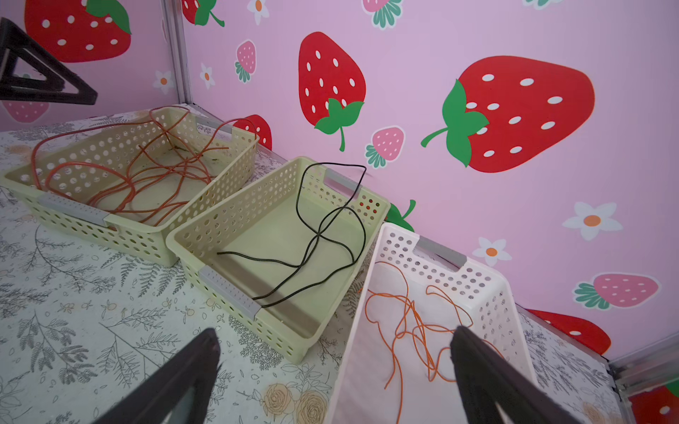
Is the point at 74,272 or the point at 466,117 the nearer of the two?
the point at 74,272

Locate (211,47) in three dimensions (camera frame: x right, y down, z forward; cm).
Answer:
(-33.0, -39.5, 63.1)

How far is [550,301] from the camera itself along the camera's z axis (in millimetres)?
446

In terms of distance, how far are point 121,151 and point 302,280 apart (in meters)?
0.382

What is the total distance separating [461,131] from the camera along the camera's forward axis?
41.3 cm

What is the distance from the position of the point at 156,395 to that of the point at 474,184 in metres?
0.486

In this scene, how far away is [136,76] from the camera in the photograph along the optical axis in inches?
25.14

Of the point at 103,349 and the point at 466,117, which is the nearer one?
the point at 103,349

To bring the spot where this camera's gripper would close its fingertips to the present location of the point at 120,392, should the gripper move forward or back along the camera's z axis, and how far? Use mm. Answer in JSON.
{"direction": "forward", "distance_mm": 143}

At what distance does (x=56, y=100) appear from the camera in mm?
241

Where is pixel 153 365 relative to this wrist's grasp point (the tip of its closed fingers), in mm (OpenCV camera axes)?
(-197, 112, 164)

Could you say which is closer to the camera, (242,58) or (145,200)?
(145,200)

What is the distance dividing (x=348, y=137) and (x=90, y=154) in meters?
0.445

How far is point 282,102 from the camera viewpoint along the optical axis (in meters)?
0.587

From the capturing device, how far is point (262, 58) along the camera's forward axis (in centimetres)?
56.4

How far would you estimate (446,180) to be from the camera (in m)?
0.458

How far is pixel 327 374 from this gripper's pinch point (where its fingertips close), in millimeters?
244

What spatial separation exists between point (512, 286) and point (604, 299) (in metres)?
0.125

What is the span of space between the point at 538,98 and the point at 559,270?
0.282 m

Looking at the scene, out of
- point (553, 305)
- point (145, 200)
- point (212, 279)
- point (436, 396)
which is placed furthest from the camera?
point (553, 305)

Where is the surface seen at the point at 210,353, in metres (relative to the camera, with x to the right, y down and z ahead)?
(-0.047, 0.052, 0.089)

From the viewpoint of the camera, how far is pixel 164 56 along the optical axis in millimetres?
669

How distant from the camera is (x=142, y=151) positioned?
1.482 feet

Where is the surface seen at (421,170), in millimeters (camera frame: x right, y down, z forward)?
(171, -66, 476)

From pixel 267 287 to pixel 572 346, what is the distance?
0.529 metres

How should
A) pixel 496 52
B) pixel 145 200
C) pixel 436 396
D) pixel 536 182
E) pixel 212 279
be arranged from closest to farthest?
1. pixel 212 279
2. pixel 436 396
3. pixel 496 52
4. pixel 536 182
5. pixel 145 200

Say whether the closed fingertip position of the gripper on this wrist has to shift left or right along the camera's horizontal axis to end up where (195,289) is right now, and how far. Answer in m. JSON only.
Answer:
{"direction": "left", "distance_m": 0.191}
